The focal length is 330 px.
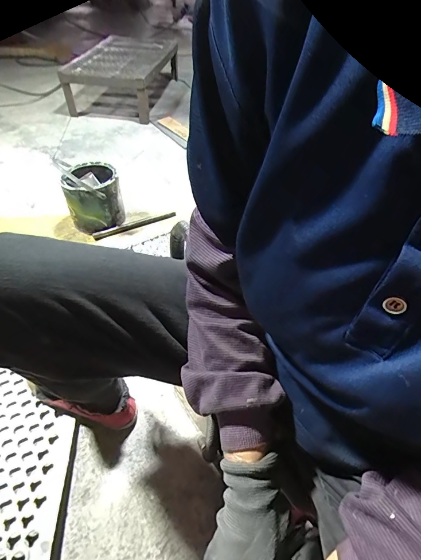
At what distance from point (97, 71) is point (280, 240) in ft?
4.979

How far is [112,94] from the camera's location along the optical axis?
5.197ft

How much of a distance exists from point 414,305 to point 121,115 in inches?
62.10

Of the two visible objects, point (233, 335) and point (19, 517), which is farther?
point (19, 517)

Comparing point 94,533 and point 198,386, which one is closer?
point 198,386

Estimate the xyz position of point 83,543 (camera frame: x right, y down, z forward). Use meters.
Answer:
(-0.189, 0.393, 0.494)

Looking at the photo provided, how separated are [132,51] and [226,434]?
78.93 inches

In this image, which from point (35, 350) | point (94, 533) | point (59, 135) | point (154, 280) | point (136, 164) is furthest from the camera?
point (136, 164)

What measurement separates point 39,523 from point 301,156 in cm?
62.6

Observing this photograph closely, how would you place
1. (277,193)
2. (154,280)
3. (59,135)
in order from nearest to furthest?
(277,193) < (154,280) < (59,135)

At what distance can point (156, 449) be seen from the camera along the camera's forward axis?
586 mm

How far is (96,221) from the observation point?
3.196 feet

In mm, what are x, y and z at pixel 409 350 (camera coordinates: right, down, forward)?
(113, 40, 188)

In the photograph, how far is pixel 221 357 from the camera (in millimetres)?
317

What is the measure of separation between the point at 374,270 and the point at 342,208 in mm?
38

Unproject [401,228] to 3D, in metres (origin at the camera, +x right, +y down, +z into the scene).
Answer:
(0.093, -0.025, 0.161)

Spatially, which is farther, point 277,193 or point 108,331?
point 108,331

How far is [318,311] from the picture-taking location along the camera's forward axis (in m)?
0.207

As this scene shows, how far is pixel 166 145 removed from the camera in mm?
1574

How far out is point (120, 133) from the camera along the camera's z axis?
141.9 centimetres

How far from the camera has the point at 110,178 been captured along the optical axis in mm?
922

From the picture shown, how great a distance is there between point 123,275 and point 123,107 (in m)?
1.453

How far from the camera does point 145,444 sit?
1.945ft
